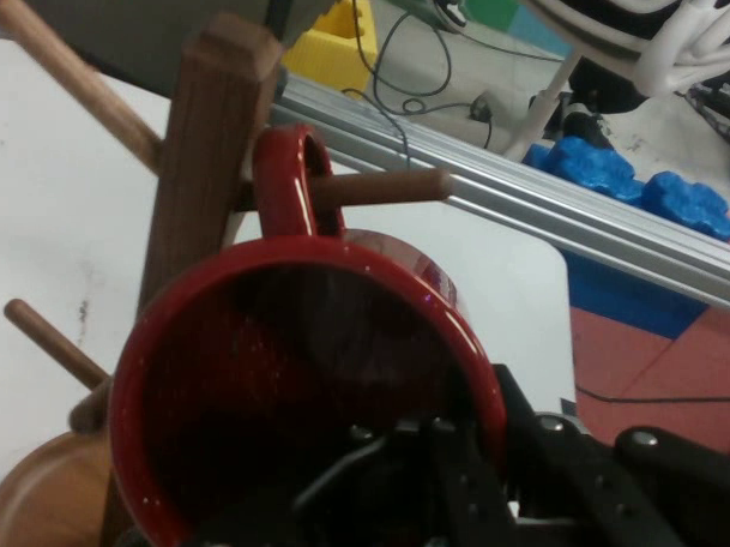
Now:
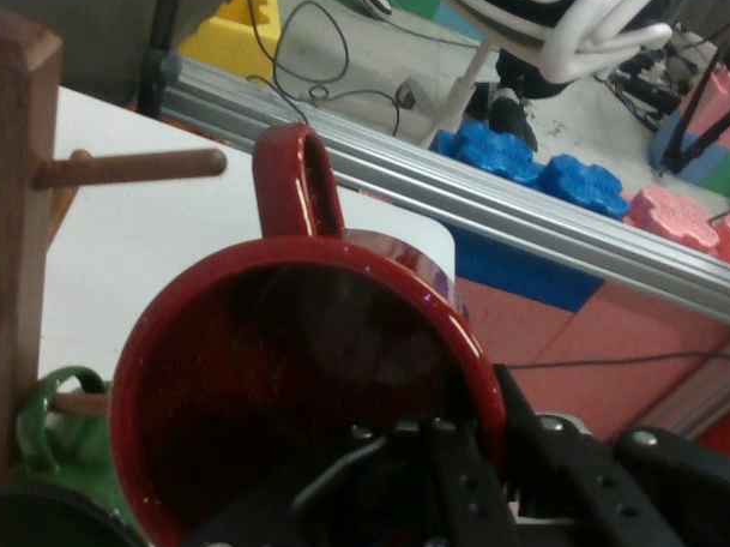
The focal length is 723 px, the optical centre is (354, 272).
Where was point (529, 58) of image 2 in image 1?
[622, 71]
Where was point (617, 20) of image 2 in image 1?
[721, 32]
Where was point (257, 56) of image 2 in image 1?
[353, 69]
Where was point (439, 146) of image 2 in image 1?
[534, 161]
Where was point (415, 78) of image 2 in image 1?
[491, 91]
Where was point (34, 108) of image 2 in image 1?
[254, 123]
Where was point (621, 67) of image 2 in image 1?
[704, 81]
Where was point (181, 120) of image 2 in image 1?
hidden
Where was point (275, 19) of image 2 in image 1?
[370, 31]
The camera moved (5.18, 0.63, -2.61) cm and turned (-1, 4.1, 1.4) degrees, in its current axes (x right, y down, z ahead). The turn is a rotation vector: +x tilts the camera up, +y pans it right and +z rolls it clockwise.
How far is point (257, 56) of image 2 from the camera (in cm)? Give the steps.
Match in image 1: (353, 69)
Lens distortion: small
With the camera's turn undone = (353, 69) rotated by (1, -4.1, -1.4) degrees = (296, 55)
Parallax in x = 296 - 257 = 39 px
Pixels from centre = 296 - 354 = -58 px
Depth = (focal length * move right - pixels from centre * move ahead) / parallax = (723 * 5.18 - (-58) * (-2.61)) / 39 = (3745.14 - 151.38) / 39 = 3593.76 / 39 = 92.1 cm
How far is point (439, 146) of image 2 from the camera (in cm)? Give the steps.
Match in image 1: (534, 161)
Lens distortion: small
With the camera's turn undone = (534, 161) rotated by (1, -4.1, -1.4) degrees = (477, 146)
Parallax in x = 477 - 439 = 38 px
Pixels from centre = 477 - 354 = 123 px
Depth = (focal length * move right - pixels from centre * move ahead) / parallax = (723 * 5.18 - 123 * (-2.61)) / 38 = (3745.14 - (-321.03)) / 38 = 4066.17 / 38 = 107.0 cm
